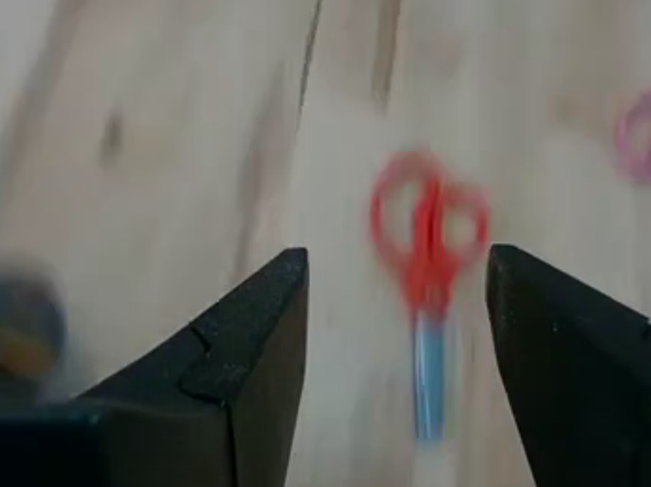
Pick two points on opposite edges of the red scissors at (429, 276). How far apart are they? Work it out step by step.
True span ~ 12.9 cm
Edges: (429, 155), (429, 440)
Span in the image = 440 - 155 = 285 px
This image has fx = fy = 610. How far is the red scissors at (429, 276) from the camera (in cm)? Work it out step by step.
Distance = focal length * true span / span in the image = 610 * 12.9 / 285 = 27.6 cm
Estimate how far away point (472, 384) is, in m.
0.257
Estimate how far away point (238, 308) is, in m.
0.080
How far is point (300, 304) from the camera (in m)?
0.088
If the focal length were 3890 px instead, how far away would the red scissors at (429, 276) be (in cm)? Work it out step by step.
Distance = focal length * true span / span in the image = 3890 * 12.9 / 285 = 176.1 cm
